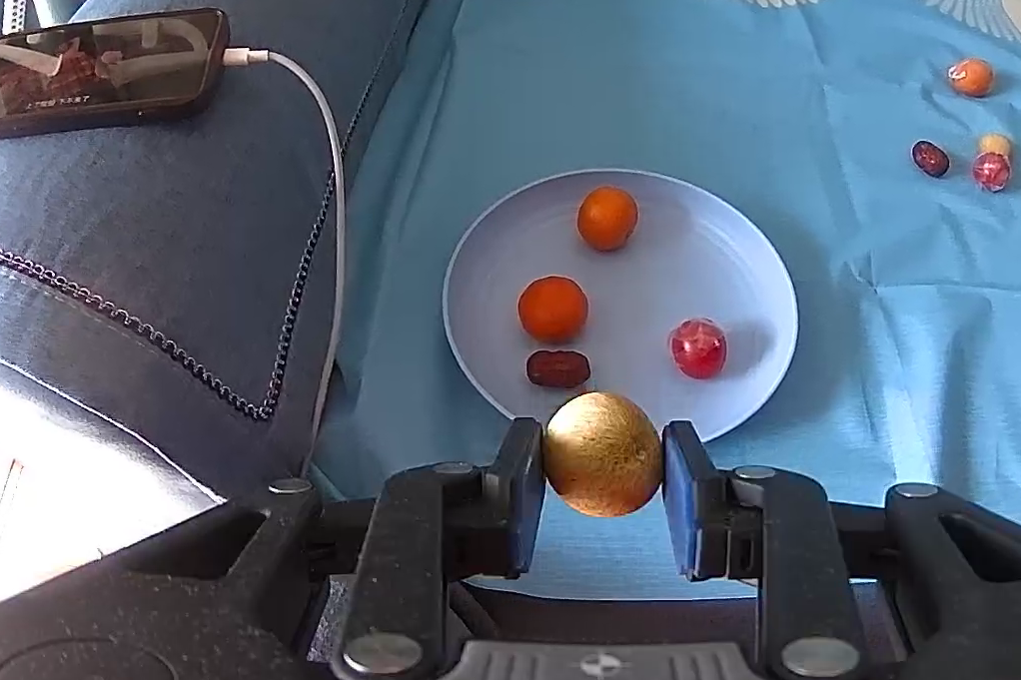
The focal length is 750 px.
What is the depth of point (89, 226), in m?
0.259
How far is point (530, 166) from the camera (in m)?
0.505
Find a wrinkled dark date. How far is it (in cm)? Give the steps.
Position in the image: (557, 367)
Endpoints: (526, 370), (590, 370)
Apparent size = 590 − 526 = 64 px
Actual size ≈ 3.4 cm
Depth = focal length × actual size / apparent size = 750 × 3.4 / 64 = 39.8 cm
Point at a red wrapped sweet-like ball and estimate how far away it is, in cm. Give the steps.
Position in the image: (695, 345)
Endpoints: (698, 319), (698, 379)
Apparent size = 379 − 319 = 60 px
Actual size ≈ 3.3 cm
Depth = focal length × actual size / apparent size = 750 × 3.3 / 60 = 41.2 cm
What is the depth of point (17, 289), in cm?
22.9
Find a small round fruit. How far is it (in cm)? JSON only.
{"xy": [603, 454], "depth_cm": 14.1}
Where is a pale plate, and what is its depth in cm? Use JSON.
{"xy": [757, 279], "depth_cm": 44.5}
